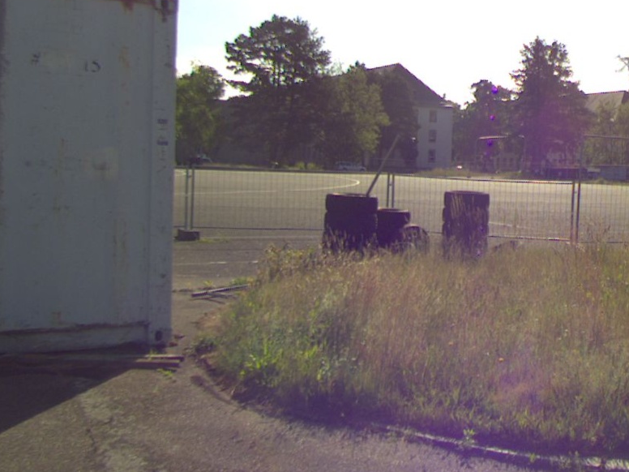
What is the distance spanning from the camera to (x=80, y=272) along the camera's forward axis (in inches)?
252

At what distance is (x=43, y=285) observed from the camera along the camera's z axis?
6320mm

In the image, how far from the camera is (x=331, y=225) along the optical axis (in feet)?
30.6

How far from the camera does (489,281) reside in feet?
25.0

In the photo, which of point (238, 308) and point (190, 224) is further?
point (190, 224)

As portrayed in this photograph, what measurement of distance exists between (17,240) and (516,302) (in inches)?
159

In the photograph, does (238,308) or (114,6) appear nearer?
(114,6)

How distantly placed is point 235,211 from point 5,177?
46.5 ft

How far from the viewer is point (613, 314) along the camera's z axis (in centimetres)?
638

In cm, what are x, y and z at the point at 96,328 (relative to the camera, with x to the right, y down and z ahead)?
(-156, 65, 649)

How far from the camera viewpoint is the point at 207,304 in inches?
325

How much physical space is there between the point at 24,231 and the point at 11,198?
239 millimetres

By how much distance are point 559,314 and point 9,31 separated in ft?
15.3

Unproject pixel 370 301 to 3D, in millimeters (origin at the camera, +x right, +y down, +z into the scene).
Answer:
(434, 464, 6001)

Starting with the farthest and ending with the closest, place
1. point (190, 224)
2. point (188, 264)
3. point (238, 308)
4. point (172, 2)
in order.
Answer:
point (190, 224), point (188, 264), point (238, 308), point (172, 2)

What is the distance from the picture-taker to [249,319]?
22.6ft

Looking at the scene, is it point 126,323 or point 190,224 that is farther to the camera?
point 190,224

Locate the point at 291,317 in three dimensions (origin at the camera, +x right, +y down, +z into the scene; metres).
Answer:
(-0.15, 0.62, 6.58)

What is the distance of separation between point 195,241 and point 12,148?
724cm

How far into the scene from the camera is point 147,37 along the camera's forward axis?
640 centimetres

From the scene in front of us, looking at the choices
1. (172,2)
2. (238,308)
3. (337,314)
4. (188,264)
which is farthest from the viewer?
(188,264)

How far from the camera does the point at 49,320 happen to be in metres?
6.34

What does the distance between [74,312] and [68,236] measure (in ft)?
1.79
